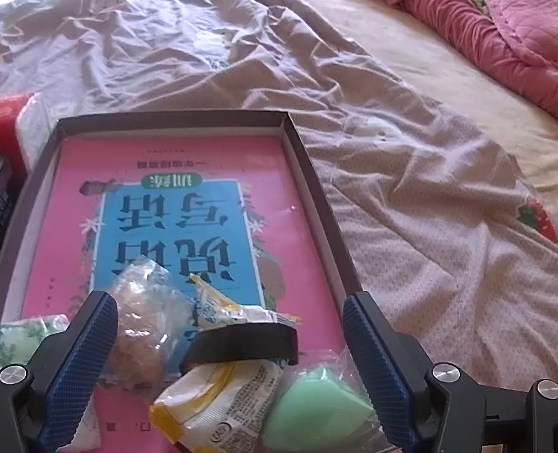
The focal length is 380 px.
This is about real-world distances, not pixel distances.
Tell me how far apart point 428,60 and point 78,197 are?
2.097 ft

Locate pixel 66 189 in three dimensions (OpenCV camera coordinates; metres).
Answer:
(-0.177, -0.029, 0.283)

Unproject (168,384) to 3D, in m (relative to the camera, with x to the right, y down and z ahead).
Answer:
(-0.058, 0.088, 0.190)

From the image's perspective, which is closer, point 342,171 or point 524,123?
point 342,171

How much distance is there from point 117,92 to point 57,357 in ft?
1.36

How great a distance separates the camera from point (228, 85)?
1.353 ft

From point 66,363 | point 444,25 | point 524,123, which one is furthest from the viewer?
point 444,25

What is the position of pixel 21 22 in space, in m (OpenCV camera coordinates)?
(-0.462, -0.370, 0.505)

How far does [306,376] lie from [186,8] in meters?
0.73

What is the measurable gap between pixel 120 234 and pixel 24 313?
0.09m

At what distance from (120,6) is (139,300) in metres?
0.64

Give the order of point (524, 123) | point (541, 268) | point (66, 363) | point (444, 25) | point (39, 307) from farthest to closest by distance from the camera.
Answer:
point (444, 25)
point (524, 123)
point (541, 268)
point (39, 307)
point (66, 363)

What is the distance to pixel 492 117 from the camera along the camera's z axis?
49.6cm

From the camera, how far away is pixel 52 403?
2.52 inches

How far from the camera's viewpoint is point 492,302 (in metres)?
0.27

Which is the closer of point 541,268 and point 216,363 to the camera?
point 216,363

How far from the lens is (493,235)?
314 mm

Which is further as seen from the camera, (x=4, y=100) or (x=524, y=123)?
(x=524, y=123)

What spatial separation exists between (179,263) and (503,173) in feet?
1.09

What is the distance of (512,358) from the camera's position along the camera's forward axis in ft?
0.76

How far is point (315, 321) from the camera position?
0.799ft

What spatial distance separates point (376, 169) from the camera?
14.02 inches

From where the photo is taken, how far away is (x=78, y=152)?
1.017ft
